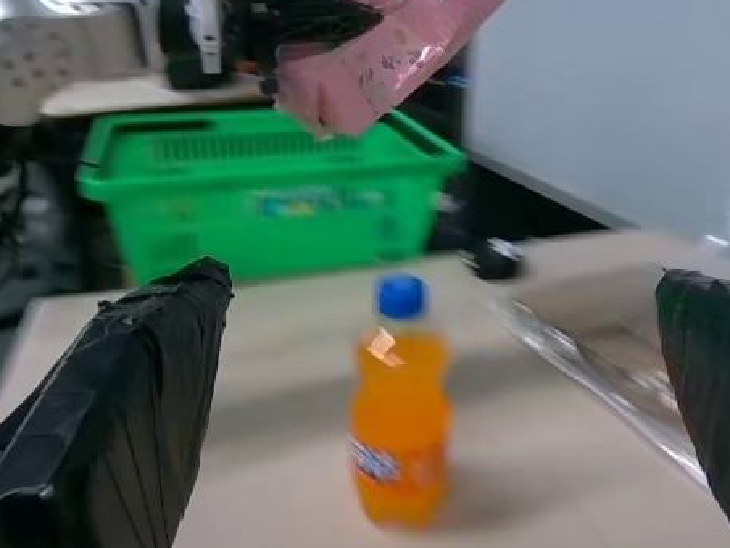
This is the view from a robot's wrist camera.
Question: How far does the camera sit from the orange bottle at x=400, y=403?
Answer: 349 mm

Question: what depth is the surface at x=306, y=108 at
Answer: 413 mm

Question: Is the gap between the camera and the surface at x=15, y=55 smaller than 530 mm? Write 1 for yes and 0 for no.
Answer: 1

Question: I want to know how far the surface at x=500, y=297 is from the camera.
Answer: 619 mm

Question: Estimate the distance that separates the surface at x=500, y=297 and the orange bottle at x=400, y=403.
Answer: 296 mm

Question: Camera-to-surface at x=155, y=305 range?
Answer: 79 mm

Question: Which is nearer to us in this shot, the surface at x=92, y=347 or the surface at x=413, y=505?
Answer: The surface at x=92, y=347

